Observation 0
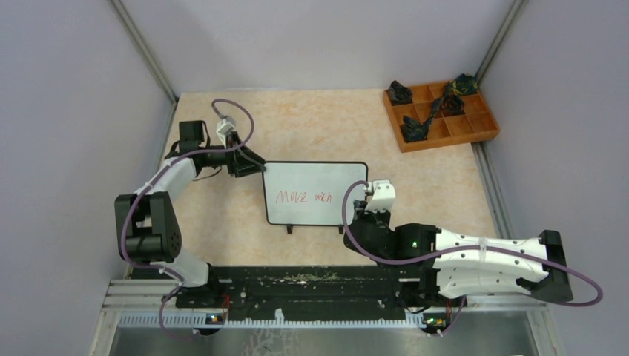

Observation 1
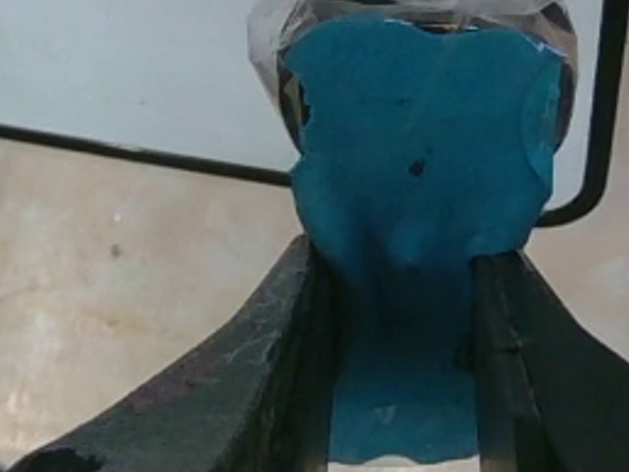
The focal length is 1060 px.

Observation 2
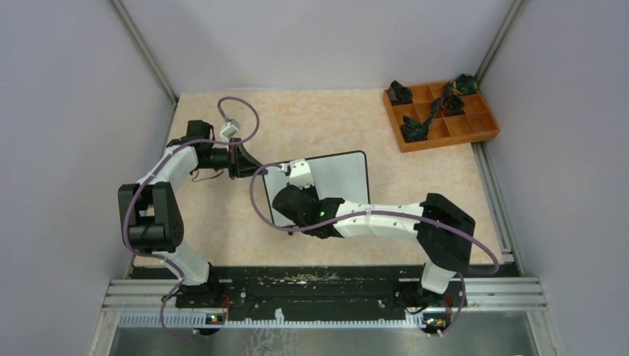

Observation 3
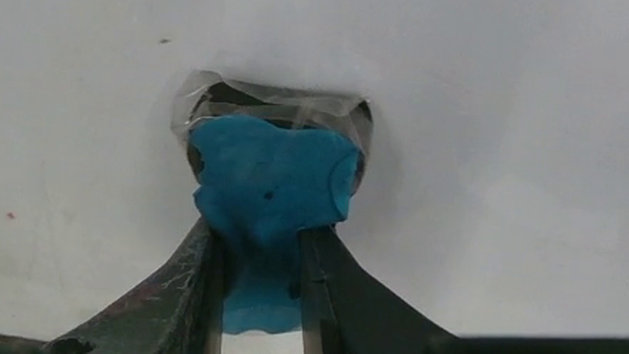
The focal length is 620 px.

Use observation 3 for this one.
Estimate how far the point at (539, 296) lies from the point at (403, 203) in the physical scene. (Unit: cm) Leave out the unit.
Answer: 5.2
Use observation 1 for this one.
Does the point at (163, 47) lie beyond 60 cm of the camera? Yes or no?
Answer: No.
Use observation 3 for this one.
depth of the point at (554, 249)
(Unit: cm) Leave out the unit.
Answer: 15.5
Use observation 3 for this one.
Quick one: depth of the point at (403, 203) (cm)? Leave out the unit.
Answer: 14.7
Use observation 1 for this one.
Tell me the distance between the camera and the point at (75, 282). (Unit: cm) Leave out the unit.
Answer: 34.1
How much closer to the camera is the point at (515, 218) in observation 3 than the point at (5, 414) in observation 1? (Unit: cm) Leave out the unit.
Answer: 19.5
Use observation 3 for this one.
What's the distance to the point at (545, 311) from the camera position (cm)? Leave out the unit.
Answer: 17.4
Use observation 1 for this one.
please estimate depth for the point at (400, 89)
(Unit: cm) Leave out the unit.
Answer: 12.2
